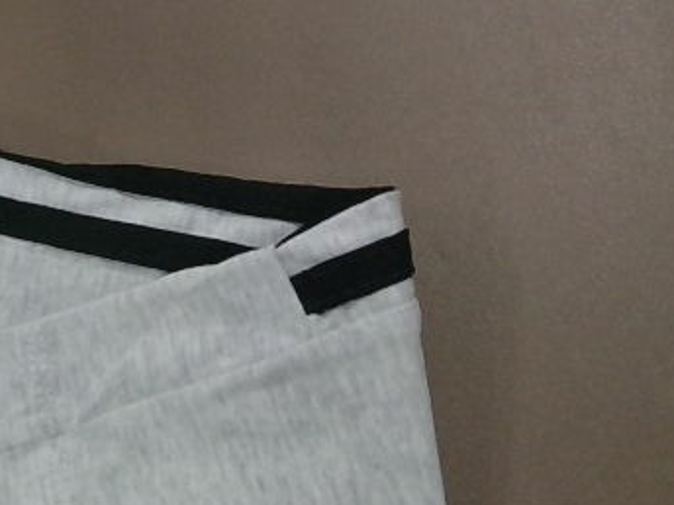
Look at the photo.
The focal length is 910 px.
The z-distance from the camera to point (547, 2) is 26.1 centimeters.
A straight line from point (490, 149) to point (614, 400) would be 7.4 centimeters long.
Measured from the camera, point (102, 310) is 25.1 centimeters away.
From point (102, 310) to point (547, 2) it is 15.4 centimeters.
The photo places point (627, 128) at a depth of 24.6 centimeters.
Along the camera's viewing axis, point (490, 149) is 25.2 centimeters out.
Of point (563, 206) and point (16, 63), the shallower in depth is point (563, 206).
